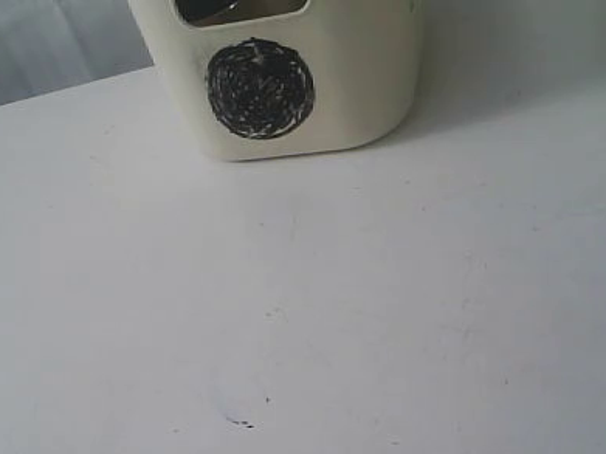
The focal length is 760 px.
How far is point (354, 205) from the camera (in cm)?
43.9
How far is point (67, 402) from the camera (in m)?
0.36
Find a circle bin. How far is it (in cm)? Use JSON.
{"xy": [273, 78], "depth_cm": 45.1}
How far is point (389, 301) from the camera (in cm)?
36.5
